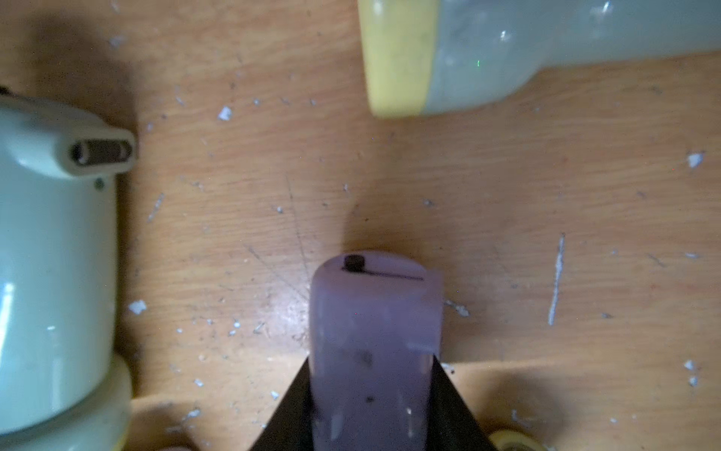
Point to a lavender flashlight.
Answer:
(374,312)

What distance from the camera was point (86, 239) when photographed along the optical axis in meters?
0.07

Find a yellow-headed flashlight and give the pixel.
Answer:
(507,55)

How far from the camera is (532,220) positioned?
0.271 ft

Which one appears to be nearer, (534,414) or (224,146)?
(224,146)

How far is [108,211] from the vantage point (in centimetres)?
7.6

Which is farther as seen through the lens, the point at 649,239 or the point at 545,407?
the point at 545,407

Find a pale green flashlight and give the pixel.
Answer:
(55,273)

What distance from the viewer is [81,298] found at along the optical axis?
7.4 centimetres

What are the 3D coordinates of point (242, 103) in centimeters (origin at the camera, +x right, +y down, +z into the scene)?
(-3.7, -3.5, 7.8)

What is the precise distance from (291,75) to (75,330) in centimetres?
9.6

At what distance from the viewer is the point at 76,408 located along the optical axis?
3.18 inches

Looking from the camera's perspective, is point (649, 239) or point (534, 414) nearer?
point (649, 239)

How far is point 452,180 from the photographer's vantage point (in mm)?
81

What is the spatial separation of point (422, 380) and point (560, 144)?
0.250 feet

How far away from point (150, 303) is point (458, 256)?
119mm

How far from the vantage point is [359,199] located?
84 mm

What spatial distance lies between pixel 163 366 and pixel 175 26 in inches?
4.70

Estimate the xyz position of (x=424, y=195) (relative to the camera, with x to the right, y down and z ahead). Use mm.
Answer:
(21, -9, 82)

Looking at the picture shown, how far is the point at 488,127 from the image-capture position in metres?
0.08
